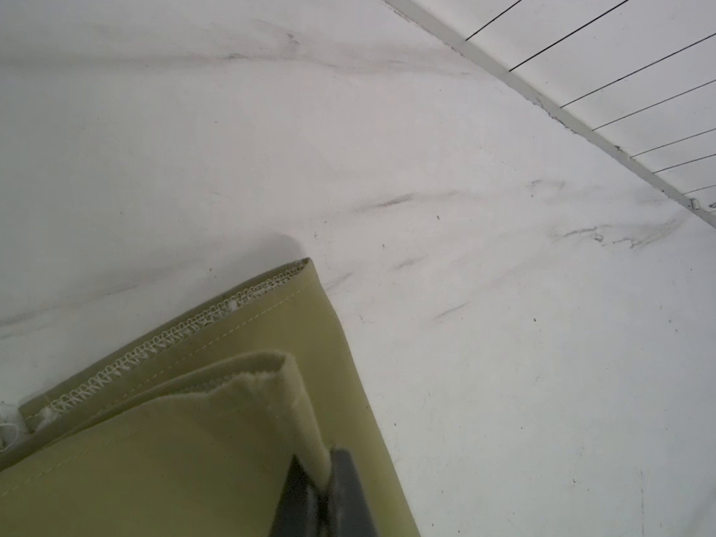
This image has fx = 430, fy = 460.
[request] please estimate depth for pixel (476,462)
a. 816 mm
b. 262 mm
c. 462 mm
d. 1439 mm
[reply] b. 262 mm
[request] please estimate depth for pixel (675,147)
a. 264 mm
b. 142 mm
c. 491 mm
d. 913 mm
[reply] c. 491 mm
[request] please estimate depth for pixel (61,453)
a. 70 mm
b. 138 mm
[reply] b. 138 mm
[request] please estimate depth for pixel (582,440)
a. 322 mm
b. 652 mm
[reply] a. 322 mm
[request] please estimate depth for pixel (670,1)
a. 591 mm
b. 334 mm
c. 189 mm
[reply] b. 334 mm
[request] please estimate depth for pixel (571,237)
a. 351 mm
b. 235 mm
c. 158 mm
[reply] a. 351 mm
